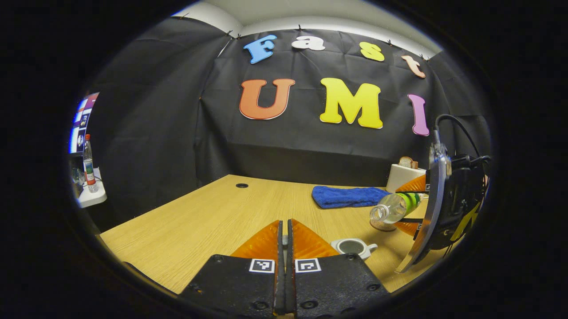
folded blue towel pixel - [349, 196]
the surface at [337, 134] camera range - 636 mm
the surface at [182, 209] → the round coaster @ [382, 226] length - 536 mm
